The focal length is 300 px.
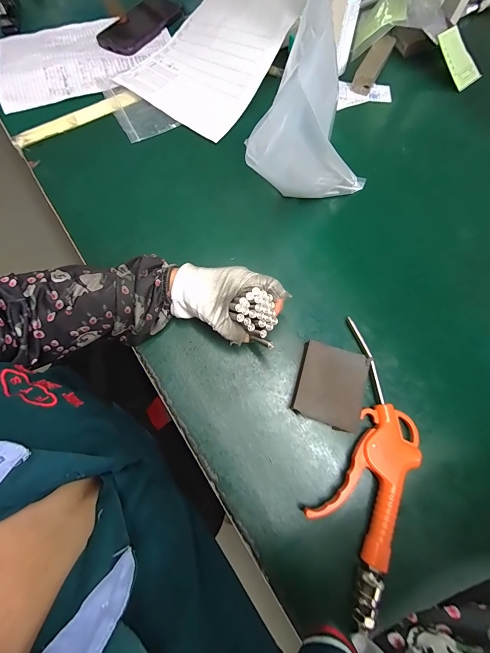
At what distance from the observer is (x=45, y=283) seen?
0.289 m

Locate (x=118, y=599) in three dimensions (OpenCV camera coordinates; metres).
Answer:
(-0.059, 0.127, 0.157)

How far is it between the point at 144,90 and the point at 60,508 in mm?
561

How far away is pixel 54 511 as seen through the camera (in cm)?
20.1

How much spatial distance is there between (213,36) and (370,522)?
726mm

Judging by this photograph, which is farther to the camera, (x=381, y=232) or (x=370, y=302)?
(x=381, y=232)

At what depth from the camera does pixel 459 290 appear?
1.328 ft

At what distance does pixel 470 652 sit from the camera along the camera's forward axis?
0.547 feet

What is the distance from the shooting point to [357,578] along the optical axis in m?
0.287

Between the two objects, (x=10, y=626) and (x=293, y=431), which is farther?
(x=293, y=431)

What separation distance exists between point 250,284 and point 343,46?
0.461 metres

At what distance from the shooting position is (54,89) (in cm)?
46.7

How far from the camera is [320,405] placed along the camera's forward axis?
0.312 meters

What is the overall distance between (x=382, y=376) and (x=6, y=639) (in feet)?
1.101

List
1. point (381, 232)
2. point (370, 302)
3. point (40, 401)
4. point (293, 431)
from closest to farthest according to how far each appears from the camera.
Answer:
point (40, 401)
point (293, 431)
point (370, 302)
point (381, 232)

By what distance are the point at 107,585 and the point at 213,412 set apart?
0.177 meters

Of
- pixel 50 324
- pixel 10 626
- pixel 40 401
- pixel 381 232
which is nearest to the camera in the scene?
pixel 10 626

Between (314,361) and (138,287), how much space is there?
0.200m

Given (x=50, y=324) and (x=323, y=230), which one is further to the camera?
(x=323, y=230)

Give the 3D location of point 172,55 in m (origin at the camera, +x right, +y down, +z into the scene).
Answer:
(-0.126, -0.476, 0.489)

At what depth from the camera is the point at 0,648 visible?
14.4 centimetres

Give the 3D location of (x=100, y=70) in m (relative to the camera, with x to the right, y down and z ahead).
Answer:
(-0.240, -0.430, 0.474)

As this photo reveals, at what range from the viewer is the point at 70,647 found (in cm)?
14.6
